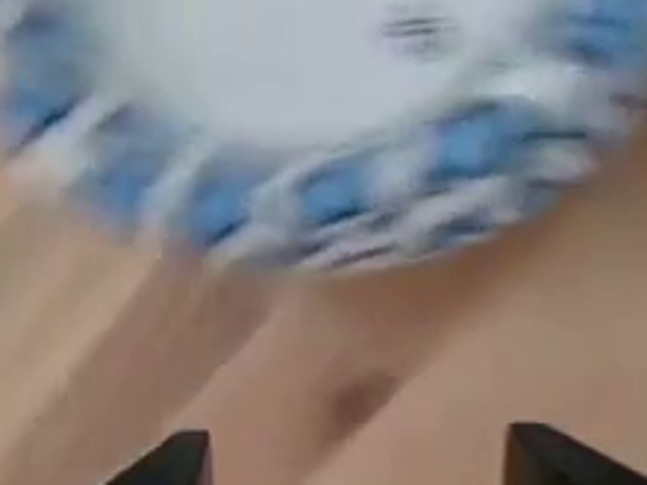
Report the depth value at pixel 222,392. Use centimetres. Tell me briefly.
Pixel 222,392 is at a depth of 29.1 cm.
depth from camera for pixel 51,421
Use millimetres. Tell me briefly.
The estimated depth of pixel 51,421 from the camera is 301 mm.
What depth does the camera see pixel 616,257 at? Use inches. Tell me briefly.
The camera is separated from pixel 616,257 by 10.8 in.
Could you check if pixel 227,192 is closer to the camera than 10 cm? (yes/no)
No
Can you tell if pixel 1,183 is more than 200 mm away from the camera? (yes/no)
Yes
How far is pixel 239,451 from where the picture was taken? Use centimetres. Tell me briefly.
Along the camera's viewing axis, pixel 239,451 is 28.8 cm out.
